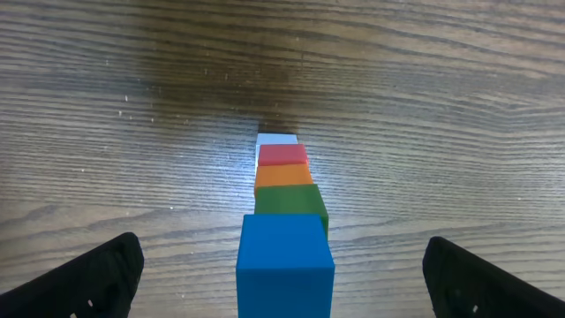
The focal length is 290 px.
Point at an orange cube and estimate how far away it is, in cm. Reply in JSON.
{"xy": [289, 175], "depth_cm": 13.5}
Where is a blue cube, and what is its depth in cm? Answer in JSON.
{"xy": [285, 268], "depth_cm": 8.7}
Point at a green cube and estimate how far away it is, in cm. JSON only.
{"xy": [287, 199], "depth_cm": 11.9}
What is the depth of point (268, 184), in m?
0.129
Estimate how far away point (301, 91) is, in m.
0.186
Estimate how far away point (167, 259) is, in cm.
22.6
